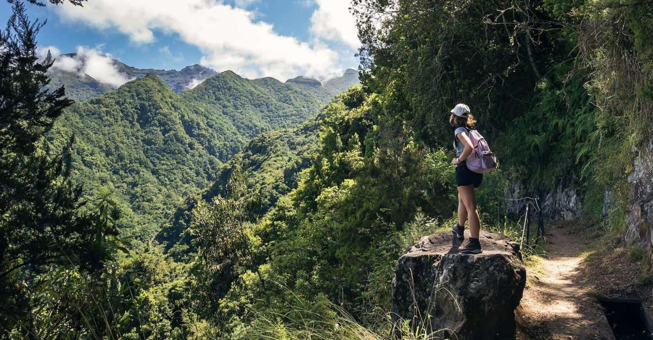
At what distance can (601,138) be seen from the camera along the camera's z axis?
8484 mm

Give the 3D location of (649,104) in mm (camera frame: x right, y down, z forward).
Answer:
(4231, -856, 5230)

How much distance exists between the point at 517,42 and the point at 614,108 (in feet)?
20.2

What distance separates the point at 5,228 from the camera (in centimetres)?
912

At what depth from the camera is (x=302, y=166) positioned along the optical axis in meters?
69.6

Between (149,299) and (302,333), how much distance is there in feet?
116

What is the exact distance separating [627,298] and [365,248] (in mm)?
5947

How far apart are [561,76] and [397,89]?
8.63 meters

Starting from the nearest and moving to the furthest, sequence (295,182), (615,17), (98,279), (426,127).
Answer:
(98,279)
(615,17)
(426,127)
(295,182)

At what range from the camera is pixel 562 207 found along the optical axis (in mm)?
11117

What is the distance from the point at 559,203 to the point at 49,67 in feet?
48.8

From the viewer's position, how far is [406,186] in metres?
8.71

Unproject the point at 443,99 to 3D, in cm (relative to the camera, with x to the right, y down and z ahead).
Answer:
(411, -249, 1405)

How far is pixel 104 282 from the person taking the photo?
246 centimetres

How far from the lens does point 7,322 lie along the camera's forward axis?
2.94 metres

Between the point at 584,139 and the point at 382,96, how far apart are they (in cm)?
1212

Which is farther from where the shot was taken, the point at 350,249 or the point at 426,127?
the point at 426,127

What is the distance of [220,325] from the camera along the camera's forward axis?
7.29m

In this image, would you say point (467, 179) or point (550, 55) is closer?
point (467, 179)

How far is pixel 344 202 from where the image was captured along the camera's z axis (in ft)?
40.3

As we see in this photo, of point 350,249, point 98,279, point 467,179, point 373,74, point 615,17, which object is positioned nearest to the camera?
point 98,279

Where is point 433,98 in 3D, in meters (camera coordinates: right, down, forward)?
(3.86, -2.58, 14.41)

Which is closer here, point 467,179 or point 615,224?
point 467,179
